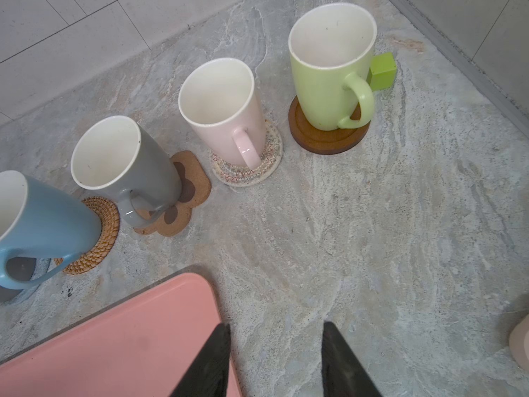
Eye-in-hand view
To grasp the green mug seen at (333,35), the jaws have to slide right.
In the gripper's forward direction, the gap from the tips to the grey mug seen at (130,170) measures 0.16 metres.
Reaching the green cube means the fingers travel 0.14 metres to the right, 0.09 metres up and 0.28 metres forward.
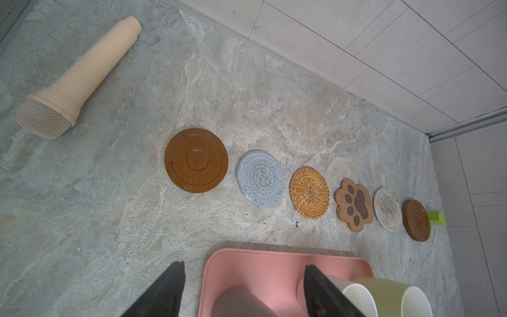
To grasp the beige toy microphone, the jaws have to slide left.
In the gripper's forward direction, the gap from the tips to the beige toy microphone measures 0.16 metres.
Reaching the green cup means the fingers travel 0.23 metres to the right, 0.20 metres down and 0.09 metres forward.
